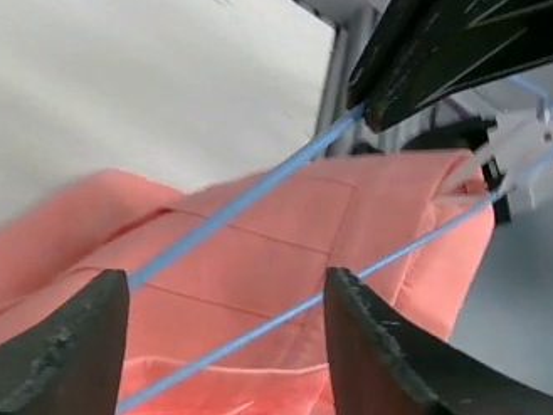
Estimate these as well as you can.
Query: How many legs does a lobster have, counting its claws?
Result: Ten
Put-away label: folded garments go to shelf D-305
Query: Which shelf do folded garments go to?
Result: Folded garments go to shelf D-305.
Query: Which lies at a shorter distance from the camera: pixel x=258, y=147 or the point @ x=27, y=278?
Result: The point @ x=27, y=278
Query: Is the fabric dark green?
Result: No, it's coral pink.
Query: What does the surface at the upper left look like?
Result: It is a plain, pale, off-white surface.
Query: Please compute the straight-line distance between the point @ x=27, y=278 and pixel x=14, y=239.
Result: 0.027m
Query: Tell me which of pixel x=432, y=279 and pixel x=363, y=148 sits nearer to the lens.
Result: Pixel x=432, y=279
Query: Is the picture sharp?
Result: No, it's rather soft and blurry.
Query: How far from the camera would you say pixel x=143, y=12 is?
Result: 0.567m
